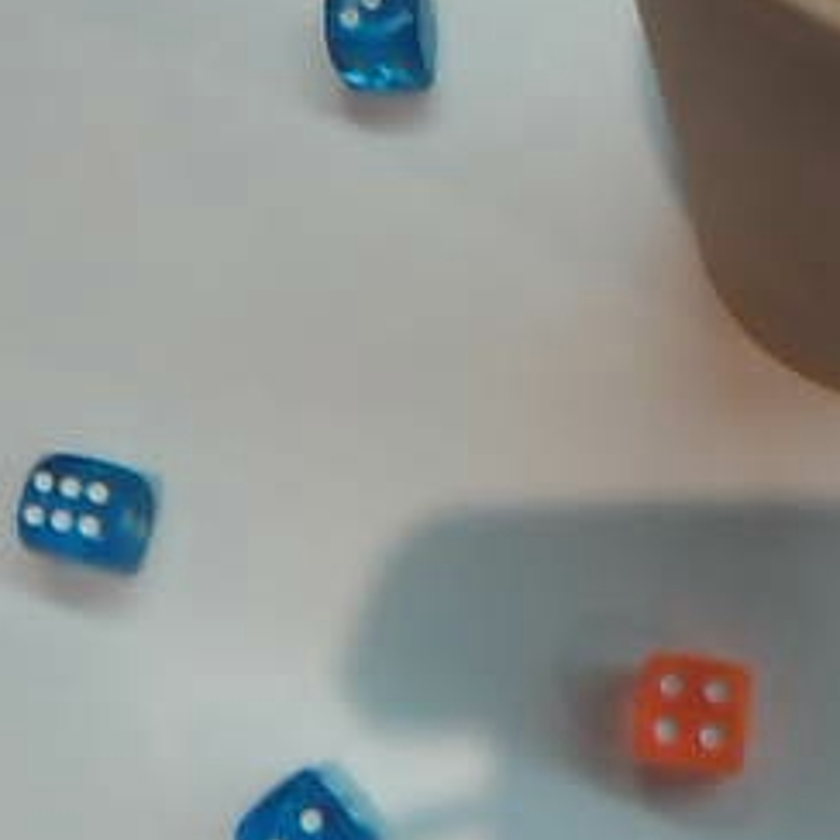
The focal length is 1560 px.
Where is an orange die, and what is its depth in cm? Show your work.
Position in the image: (686, 700)
Opposite edges: (683, 774), (698, 654)
Span in pixels = √((698 − 683)² + (774 − 654)²) = 121 px
Actual span ≈ 1.3 cm
Depth = focal length × actual span / span in pixels = 1560 × 1.3 / 121 = 16.8 cm
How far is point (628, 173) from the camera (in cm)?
19.1
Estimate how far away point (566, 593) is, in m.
0.181
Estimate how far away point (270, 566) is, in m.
0.185
